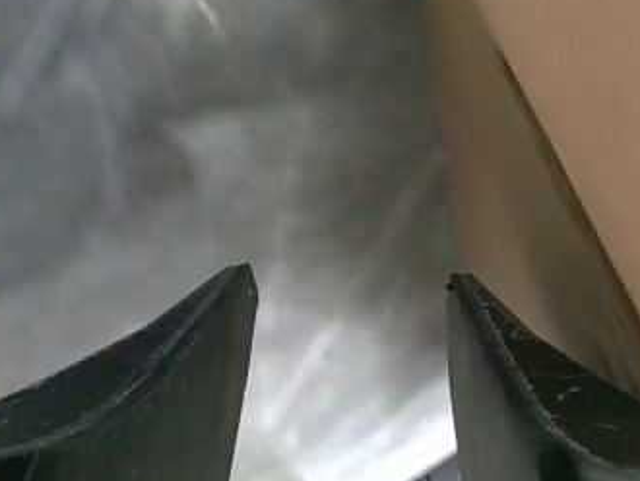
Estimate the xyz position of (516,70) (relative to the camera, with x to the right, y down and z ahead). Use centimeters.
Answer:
(3.3, -2.8, 12.3)

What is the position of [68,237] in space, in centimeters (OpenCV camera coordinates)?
(-4.9, -0.1, 15.3)

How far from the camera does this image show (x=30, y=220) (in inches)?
5.65

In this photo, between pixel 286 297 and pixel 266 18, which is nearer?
pixel 266 18

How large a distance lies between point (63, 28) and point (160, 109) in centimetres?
2.7

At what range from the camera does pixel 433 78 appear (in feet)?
0.66

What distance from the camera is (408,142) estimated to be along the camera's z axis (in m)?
0.21

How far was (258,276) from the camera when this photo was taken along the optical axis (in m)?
0.20

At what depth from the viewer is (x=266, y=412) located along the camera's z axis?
25.3 centimetres

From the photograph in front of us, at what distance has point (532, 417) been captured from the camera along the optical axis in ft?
0.25

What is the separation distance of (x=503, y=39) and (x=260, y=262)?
0.10 metres

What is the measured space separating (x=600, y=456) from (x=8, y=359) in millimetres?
132

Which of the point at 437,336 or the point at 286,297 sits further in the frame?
the point at 437,336

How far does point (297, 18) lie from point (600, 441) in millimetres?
112

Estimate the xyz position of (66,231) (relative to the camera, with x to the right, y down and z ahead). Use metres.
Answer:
(-0.049, -0.002, 0.151)

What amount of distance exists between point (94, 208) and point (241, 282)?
3.4cm

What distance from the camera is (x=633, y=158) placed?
113mm

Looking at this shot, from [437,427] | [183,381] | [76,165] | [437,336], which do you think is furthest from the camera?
[437,427]

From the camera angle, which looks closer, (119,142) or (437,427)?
(119,142)

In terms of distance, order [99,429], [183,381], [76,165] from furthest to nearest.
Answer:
[76,165], [183,381], [99,429]

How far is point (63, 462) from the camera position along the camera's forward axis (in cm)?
6.5

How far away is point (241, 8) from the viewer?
0.14m
